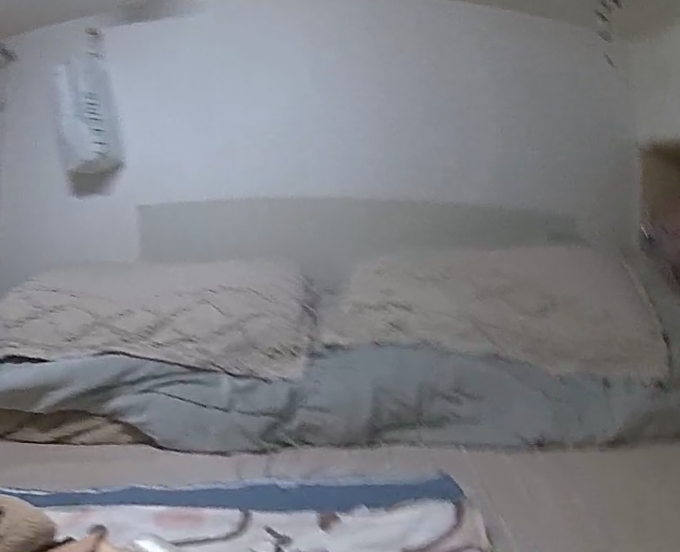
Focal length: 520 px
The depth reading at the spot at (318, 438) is 0.8m.
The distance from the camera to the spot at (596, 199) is 1.4m.
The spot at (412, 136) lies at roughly 1.3m from the camera.
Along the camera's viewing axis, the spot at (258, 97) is 1.3m out.
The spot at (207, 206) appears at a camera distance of 1.3m.
